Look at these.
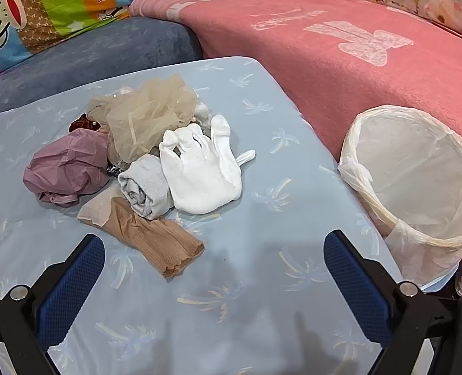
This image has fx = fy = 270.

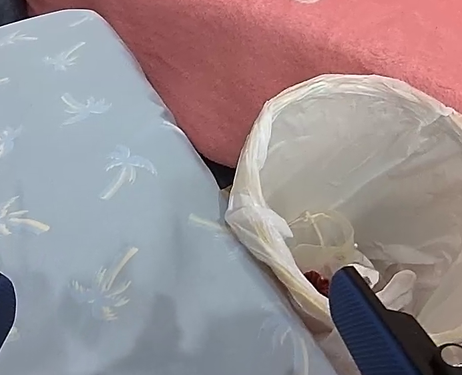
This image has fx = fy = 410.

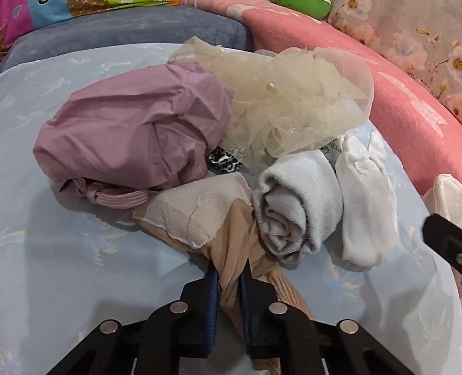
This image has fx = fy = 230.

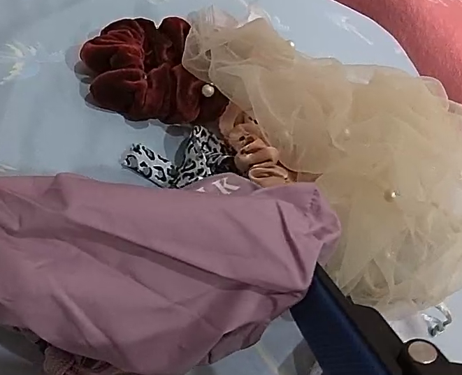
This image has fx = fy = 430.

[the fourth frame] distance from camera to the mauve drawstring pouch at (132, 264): 102 mm
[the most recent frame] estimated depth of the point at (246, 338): 116 mm
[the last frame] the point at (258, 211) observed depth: 110 mm
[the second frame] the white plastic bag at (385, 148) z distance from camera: 399 mm
